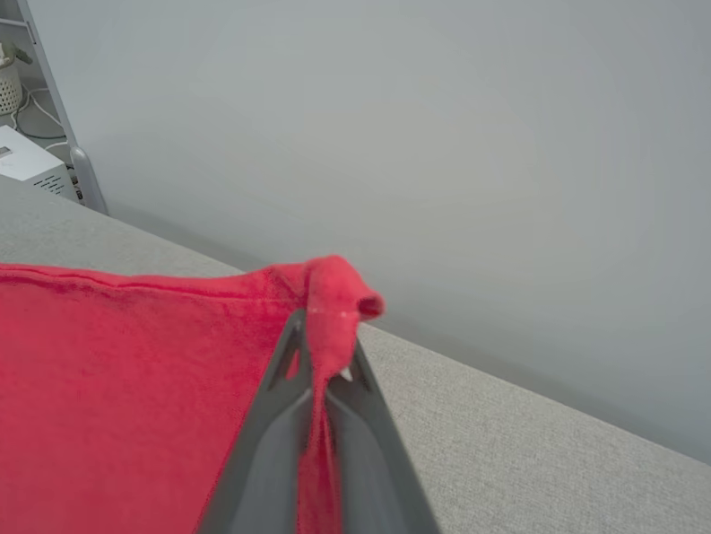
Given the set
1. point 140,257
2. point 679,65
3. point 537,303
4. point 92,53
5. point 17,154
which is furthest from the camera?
point 17,154

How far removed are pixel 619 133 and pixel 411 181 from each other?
0.190 metres

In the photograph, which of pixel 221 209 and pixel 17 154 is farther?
pixel 17 154

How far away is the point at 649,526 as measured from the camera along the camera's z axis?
1.040 feet

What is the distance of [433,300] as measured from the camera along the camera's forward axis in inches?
22.93

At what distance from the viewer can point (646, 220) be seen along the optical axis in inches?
16.36

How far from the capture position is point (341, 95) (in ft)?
1.541

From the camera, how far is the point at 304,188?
57.2cm

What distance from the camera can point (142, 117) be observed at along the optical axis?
63.8 cm

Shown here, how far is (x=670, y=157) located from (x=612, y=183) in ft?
0.145

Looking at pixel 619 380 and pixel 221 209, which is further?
pixel 221 209

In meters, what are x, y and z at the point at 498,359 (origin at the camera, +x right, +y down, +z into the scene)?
(0.184, 0.120, 0.592)

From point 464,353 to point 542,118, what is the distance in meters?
0.320

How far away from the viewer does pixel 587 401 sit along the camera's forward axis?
56.4cm

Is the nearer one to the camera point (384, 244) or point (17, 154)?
point (384, 244)

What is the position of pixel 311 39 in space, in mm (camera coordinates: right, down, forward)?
(-45, -229, 446)

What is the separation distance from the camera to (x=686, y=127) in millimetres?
362

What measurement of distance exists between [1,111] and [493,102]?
1.567 m

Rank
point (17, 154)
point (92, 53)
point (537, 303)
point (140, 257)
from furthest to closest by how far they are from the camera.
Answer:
1. point (17, 154)
2. point (92, 53)
3. point (537, 303)
4. point (140, 257)

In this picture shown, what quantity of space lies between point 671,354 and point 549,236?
0.178 meters

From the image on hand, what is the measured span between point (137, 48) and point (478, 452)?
0.614m

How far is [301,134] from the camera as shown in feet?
1.713

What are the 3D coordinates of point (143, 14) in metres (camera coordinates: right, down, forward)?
(-0.260, -0.312, 0.519)
